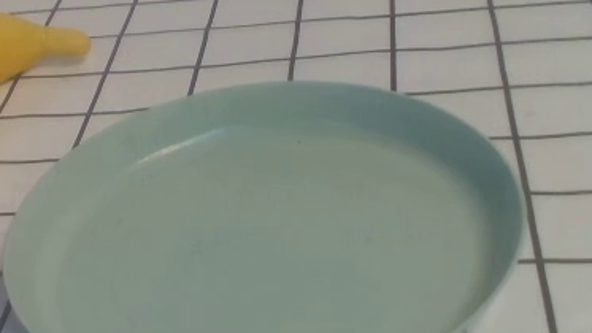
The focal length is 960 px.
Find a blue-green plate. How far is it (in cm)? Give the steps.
Position in the image: (265, 237)
Opposite edges: (4, 271), (522, 234)
Span in the image = sqrt((522 - 4)^2 + (271 - 234)^2) = 519 px
Real span ≈ 18.6 cm
Depth = focal length * real span / span in the image = 960 * 18.6 / 519 = 34.4 cm
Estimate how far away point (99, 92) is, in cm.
48.8
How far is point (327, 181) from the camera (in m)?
0.396
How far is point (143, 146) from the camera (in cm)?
42.2
